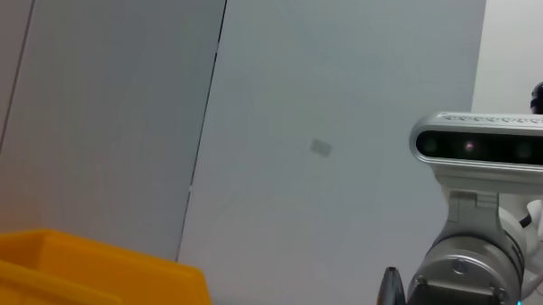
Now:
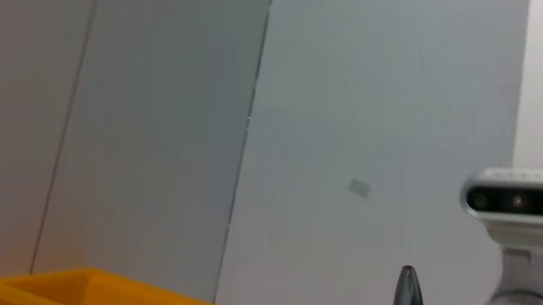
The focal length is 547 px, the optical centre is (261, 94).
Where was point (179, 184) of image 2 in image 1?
[139, 146]
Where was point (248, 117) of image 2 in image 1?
[211, 78]
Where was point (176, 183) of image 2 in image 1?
[136, 145]
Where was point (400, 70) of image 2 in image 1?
[362, 31]
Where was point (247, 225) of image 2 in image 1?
[209, 186]
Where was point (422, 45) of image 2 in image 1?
[385, 5]
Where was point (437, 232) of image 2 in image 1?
[396, 190]
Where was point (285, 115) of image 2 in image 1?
[247, 76]
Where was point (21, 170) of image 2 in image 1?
out of view
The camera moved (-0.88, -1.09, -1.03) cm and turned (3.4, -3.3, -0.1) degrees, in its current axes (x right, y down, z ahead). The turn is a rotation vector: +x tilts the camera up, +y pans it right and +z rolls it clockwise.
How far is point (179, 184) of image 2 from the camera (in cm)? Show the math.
In image 1: (139, 146)
Lens distortion: small
Without the rotation = (139, 146) rotated by (-3.4, 3.3, 0.1) degrees = (171, 178)
Parallax in x = 171 - 179 = -8 px, too small to triangulate
Depth by eye ≈ 71.3 cm
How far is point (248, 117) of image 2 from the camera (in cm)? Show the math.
In image 1: (211, 78)
Lens distortion: small
Without the rotation = (211, 78) rotated by (-3.4, 3.3, 0.1) degrees = (243, 110)
Parallax in y = 110 - 117 = -7 px, too small to triangulate
Depth by eye ≈ 87.7 cm
